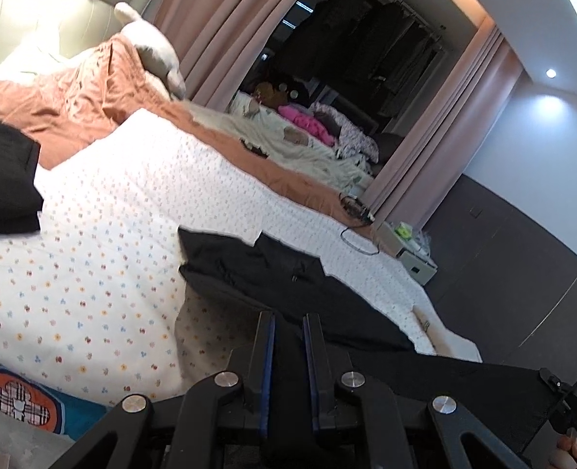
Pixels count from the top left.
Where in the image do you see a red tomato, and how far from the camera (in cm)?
Not in this picture.

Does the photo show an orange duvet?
Yes.

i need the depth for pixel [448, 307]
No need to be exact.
183 centimetres.

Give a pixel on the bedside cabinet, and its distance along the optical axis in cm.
[414, 257], 194 centimetres

